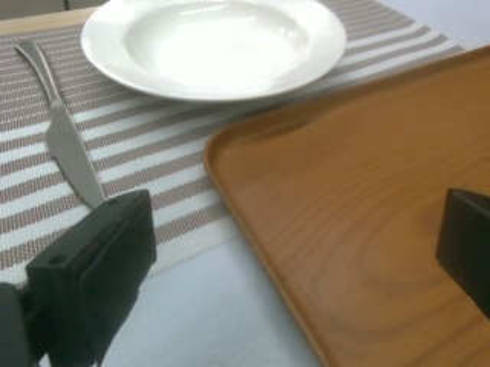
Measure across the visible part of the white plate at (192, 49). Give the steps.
True size ≈ 19.3 cm
Opposite edges: (83, 50), (343, 50)
Size in pixels = 343 - 83 = 260 px
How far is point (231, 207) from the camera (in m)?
0.18
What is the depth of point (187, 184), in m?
0.21
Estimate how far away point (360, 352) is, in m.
0.15
